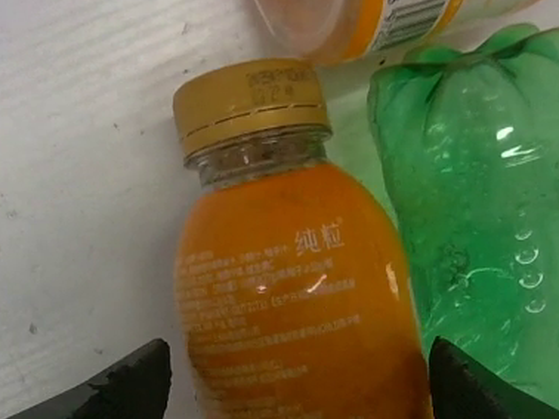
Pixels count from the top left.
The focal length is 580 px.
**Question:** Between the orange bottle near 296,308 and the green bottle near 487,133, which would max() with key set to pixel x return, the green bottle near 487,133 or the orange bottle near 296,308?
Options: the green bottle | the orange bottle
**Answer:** the green bottle

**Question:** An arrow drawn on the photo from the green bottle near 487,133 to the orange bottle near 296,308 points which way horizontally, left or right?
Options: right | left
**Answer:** left

